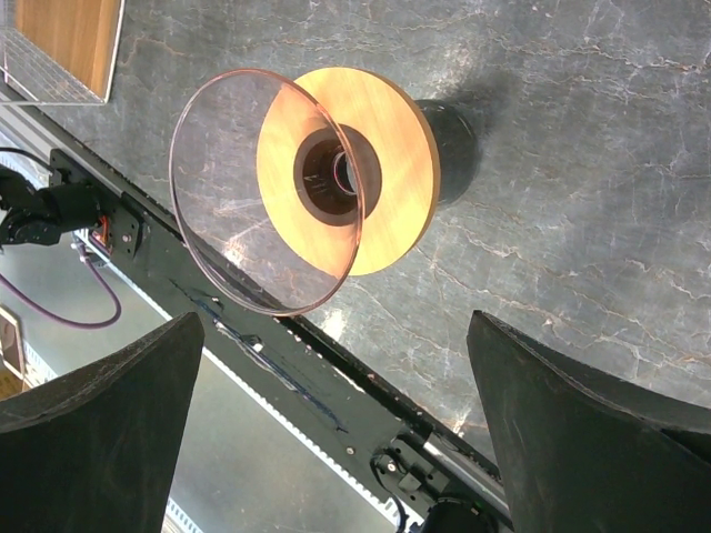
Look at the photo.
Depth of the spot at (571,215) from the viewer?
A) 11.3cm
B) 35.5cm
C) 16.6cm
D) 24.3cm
B) 35.5cm
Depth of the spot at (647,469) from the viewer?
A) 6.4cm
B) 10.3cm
A) 6.4cm
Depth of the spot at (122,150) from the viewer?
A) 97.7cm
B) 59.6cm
B) 59.6cm
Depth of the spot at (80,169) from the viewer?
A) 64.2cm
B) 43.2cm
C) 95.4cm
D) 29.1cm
A) 64.2cm
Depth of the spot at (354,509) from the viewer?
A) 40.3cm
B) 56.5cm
B) 56.5cm
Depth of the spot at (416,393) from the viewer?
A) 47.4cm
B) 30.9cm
A) 47.4cm
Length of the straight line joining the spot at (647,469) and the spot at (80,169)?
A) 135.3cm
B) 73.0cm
B) 73.0cm
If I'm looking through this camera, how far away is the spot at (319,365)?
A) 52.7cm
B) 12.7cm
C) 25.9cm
A) 52.7cm
